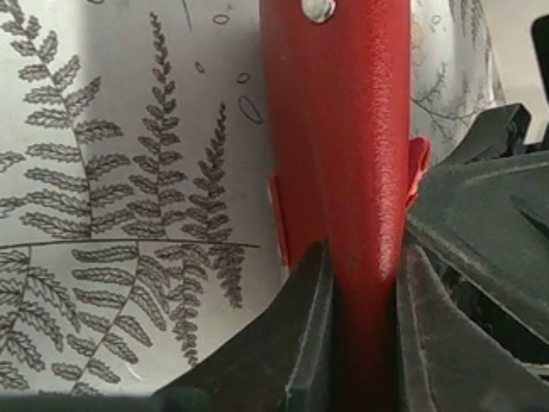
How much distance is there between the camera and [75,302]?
0.14 meters

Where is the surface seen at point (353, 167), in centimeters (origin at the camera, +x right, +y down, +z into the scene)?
(1.3, -0.6, 11.9)

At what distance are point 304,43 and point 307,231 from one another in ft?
0.11

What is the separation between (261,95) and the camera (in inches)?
7.42

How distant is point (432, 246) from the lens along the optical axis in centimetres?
16.9

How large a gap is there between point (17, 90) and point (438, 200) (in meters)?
0.09

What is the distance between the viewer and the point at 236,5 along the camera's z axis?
0.592 ft

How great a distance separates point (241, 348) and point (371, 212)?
0.04 meters

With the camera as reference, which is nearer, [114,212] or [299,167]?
[299,167]

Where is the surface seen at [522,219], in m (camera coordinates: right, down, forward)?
(0.065, 0.004, 0.183)

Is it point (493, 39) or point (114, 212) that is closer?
point (114, 212)

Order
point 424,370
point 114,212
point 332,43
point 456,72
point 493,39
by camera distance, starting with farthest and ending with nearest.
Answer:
point 493,39
point 456,72
point 114,212
point 332,43
point 424,370

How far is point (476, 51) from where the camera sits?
0.32 m

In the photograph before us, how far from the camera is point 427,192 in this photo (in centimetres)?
16.9

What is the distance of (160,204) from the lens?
0.16 metres

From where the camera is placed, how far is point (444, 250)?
169mm

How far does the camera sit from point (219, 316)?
0.18m

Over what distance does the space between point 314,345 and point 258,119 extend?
10.3 centimetres

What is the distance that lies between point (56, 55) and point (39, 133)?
1.5cm

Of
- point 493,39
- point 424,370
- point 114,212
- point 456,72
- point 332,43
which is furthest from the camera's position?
point 493,39

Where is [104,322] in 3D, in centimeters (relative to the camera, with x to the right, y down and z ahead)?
(-3.2, 2.2, 14.9)

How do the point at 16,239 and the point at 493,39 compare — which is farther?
the point at 493,39

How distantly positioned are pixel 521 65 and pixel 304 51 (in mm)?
239
